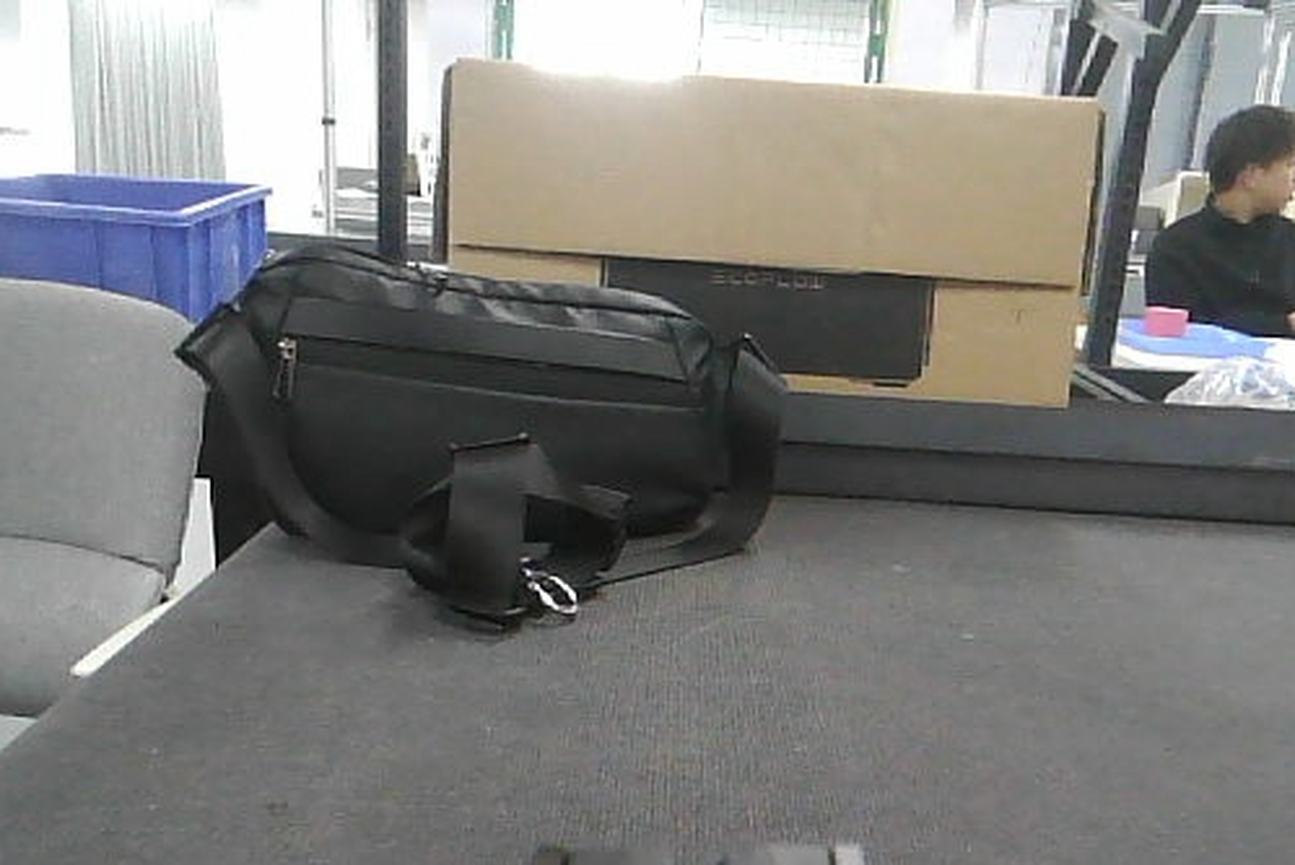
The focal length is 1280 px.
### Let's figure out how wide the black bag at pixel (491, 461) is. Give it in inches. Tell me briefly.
Something like 12.8 inches.

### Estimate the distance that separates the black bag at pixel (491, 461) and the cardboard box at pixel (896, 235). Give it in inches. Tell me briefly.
~15.0 inches

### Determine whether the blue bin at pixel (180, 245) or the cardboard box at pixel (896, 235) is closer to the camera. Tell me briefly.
The cardboard box is in front.

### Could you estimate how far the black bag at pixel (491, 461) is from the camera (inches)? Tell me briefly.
Depth: 25.9 inches.

